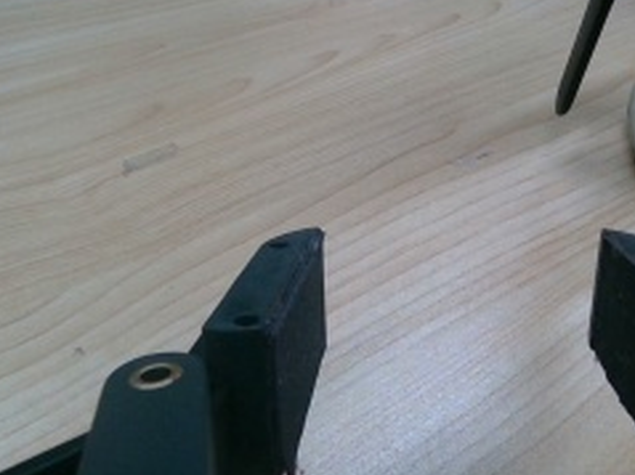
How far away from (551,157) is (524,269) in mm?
66

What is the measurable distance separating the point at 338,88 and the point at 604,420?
18.8cm

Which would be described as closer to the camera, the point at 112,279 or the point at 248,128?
the point at 112,279

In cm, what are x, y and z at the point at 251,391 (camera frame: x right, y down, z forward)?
(-0.8, 2.0, 7.5)

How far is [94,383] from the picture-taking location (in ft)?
0.528

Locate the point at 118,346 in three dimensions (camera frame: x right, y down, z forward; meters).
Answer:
(-0.054, 0.030, 0.169)

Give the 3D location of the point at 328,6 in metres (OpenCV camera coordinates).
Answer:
(0.007, -0.137, 0.347)

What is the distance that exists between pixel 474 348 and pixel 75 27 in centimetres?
29.3

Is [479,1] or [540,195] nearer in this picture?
[540,195]

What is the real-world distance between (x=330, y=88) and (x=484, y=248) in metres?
0.123

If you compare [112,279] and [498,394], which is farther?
[112,279]

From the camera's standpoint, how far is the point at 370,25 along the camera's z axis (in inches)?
12.75

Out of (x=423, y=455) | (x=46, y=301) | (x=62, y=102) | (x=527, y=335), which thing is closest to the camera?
(x=423, y=455)

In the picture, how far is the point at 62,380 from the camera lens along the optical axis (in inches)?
6.39

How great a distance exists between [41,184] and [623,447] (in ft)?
0.700

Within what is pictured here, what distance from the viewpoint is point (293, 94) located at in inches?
10.64

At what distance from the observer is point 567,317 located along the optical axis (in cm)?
16.0

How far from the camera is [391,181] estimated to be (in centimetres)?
21.5

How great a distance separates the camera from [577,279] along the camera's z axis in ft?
0.558

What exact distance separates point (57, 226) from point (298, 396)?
15.3 cm

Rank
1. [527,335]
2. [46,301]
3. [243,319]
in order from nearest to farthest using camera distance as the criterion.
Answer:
[243,319], [527,335], [46,301]

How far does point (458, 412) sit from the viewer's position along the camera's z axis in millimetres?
142

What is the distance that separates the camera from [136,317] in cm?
17.7
